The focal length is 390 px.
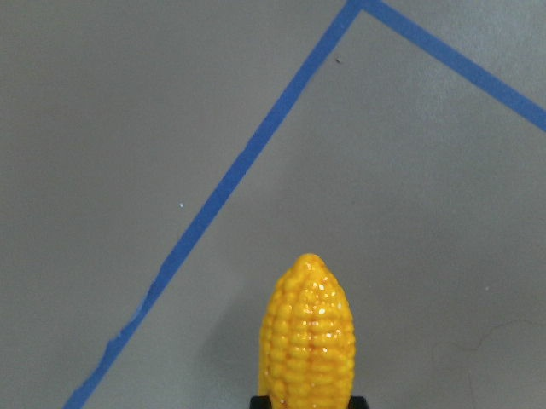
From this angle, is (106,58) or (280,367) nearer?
(280,367)

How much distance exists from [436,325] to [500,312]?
0.124 feet

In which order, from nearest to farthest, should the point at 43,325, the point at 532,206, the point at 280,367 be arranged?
the point at 280,367 → the point at 532,206 → the point at 43,325

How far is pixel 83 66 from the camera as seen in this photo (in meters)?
0.25

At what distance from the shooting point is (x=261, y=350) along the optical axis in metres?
0.15

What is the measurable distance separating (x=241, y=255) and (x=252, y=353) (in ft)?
0.20

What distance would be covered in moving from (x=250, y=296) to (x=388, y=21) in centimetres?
18.4

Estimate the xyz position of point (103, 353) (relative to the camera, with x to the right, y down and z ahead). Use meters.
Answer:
(-0.106, 0.094, 0.245)

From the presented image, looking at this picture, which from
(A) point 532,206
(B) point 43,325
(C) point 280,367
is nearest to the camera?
(C) point 280,367

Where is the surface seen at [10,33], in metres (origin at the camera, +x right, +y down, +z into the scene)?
(-0.168, -0.108, 0.250)

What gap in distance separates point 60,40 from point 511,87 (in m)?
0.28

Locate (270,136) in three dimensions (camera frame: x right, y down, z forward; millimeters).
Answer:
(-2, -40, 238)

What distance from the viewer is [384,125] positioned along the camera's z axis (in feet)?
0.77

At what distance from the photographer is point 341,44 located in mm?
235

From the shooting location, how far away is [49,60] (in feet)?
0.81

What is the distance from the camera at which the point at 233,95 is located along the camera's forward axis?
240 millimetres

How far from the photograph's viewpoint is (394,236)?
0.765 ft

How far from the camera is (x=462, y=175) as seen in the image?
0.23 m

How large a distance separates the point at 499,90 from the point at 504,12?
0.05 m

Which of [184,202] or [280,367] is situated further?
[184,202]

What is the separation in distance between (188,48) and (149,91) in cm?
3.6

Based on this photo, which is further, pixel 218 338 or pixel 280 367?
pixel 218 338

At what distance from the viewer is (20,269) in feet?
0.82
